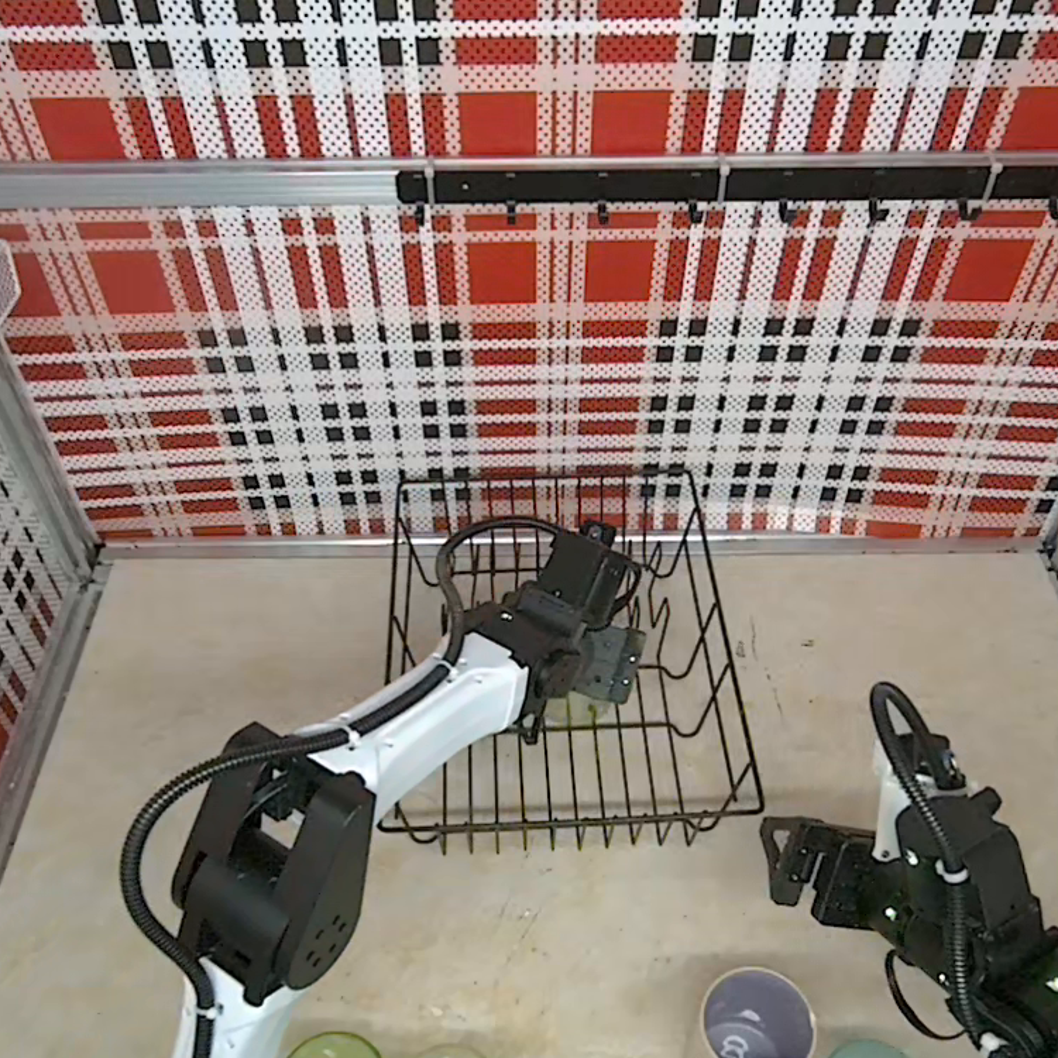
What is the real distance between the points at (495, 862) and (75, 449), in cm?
67.5
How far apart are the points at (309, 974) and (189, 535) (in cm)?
83.9
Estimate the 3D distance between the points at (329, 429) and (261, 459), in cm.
9.4
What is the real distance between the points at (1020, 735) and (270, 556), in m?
0.88
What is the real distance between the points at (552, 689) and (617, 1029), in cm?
33.6
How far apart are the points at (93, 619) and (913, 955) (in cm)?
93.0
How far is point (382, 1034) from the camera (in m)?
0.87
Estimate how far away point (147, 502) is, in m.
1.24
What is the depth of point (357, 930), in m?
0.61
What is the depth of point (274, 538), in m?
1.29
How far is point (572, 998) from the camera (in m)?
0.89
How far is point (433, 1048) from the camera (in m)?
0.74
